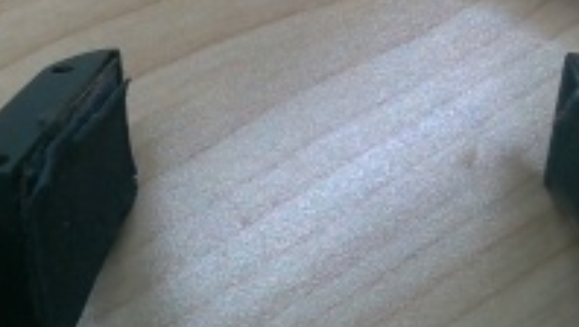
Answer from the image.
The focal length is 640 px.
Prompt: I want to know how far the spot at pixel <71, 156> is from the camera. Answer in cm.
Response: 7.6 centimetres

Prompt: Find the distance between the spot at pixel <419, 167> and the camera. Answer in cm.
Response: 10.9 centimetres

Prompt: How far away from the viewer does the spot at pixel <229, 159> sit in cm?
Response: 10.9 centimetres

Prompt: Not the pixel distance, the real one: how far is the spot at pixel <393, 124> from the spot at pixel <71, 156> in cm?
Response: 5.7 centimetres

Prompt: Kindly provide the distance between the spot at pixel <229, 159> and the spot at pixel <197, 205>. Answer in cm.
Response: 1.0 centimetres

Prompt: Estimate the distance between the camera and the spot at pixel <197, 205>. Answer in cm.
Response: 10.6 centimetres

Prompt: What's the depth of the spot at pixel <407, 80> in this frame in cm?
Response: 11.4 centimetres

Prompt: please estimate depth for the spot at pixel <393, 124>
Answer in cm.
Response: 11.1 centimetres

